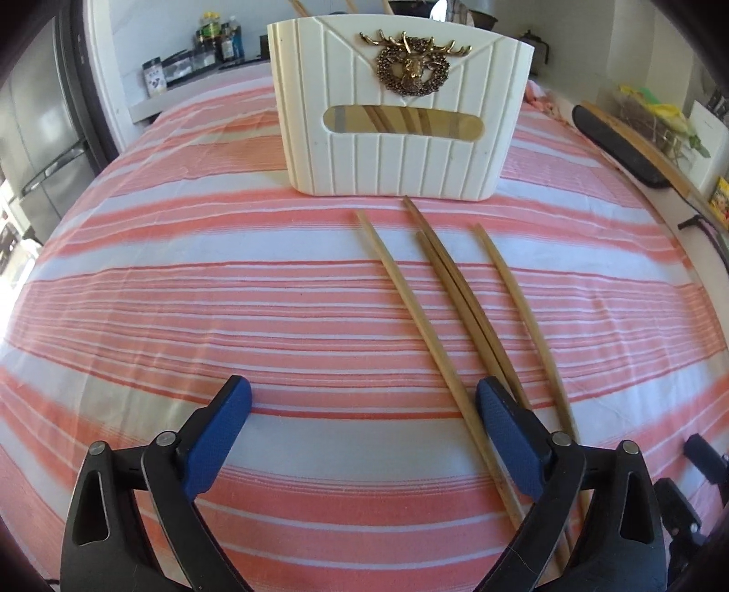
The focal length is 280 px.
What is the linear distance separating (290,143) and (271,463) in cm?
17.9

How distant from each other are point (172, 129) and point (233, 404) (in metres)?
0.493

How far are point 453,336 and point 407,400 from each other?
0.038 m

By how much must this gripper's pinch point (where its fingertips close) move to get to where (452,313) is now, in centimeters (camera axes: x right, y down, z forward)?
(4.4, -2.9, 0.2)

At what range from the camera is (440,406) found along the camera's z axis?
10.8cm

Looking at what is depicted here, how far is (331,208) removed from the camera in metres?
0.177

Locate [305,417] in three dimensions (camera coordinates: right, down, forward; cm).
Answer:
(-2.3, 4.7, 10.6)

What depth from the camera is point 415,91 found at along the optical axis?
121 mm

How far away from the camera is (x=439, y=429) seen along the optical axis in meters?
0.102

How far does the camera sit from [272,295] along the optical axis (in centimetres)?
13.9

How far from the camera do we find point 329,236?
16.3 centimetres

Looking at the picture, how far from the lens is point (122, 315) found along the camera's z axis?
13.1cm

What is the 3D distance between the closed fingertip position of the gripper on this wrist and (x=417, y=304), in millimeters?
43

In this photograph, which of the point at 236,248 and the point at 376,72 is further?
the point at 236,248

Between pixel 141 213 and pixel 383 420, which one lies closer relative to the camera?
pixel 383 420

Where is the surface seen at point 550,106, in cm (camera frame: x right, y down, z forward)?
(40.1, -41.5, 38.8)

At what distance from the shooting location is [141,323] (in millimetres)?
128

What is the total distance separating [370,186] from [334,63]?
0.087 meters

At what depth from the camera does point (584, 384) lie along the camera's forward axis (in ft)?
0.356

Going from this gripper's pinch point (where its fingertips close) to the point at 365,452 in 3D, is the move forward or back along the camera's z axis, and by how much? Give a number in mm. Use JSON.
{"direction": "back", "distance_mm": 33}

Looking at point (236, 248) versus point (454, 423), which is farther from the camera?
point (236, 248)

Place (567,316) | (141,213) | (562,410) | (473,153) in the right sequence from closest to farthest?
(562,410)
(567,316)
(473,153)
(141,213)

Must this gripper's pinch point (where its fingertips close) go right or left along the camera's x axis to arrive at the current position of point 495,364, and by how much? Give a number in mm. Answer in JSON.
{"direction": "right", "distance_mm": 60}

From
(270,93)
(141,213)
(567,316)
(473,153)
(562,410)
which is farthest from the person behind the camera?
(270,93)

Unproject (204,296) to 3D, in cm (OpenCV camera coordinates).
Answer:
(-8.7, -0.3, 13.9)

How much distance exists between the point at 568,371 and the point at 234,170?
0.944 ft

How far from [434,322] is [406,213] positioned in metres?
0.080
